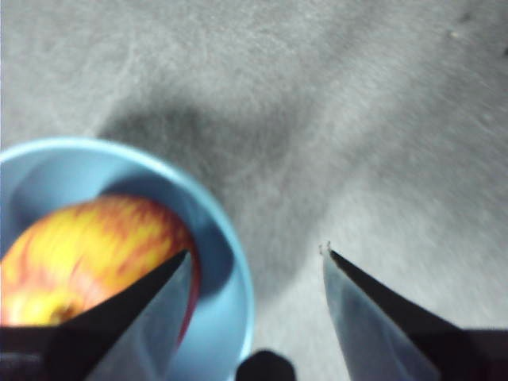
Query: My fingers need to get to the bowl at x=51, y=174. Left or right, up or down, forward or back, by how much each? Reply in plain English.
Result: 8.9 cm to the left, 2.3 cm up and 3.0 cm forward from the fingertips.
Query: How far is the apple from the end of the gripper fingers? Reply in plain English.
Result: I estimate 6.0 cm.
